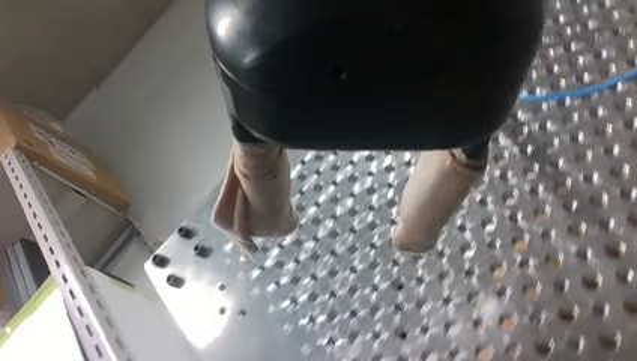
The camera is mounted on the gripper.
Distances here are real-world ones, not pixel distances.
Q: Give an estimate of the distance between point (86, 163) and point (200, 91).
A: 0.51 metres.
Q: Give an estimate of the distance between point (452, 226) and point (175, 101).
A: 1.78 metres.
Q: Give an estimate of the distance between point (574, 262) and point (178, 131).
A: 1.68 metres.
